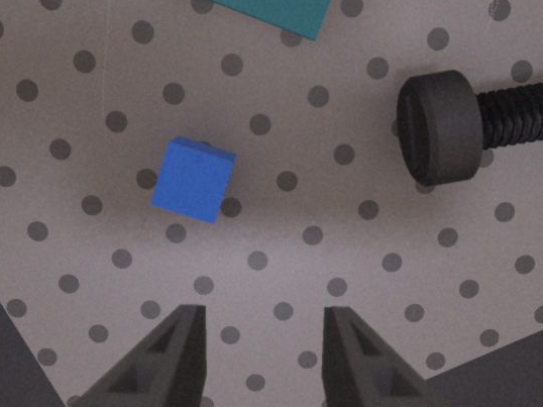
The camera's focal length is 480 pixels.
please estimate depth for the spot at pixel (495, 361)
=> 20.5cm
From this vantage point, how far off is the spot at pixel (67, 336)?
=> 19.7cm
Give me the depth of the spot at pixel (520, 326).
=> 20.2cm
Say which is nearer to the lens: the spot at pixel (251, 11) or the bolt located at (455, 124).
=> the bolt located at (455, 124)
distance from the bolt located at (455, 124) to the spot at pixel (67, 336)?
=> 17.0cm
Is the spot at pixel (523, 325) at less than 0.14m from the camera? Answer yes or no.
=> no
